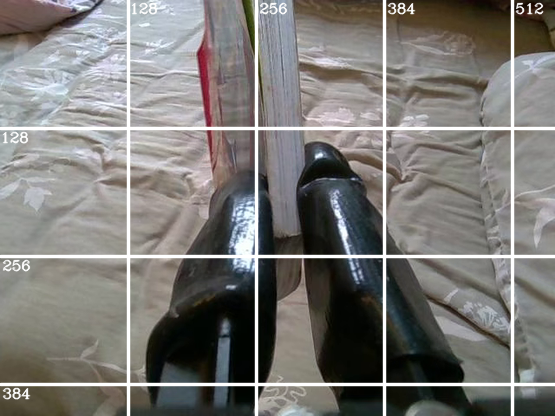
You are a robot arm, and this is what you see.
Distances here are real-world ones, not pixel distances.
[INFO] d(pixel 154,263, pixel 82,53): 0.524 m
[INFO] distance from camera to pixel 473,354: 0.345 m
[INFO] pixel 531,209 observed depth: 0.377 m
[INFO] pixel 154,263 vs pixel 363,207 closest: pixel 363,207
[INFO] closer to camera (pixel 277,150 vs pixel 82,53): pixel 277,150
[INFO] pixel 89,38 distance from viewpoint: 0.728 m
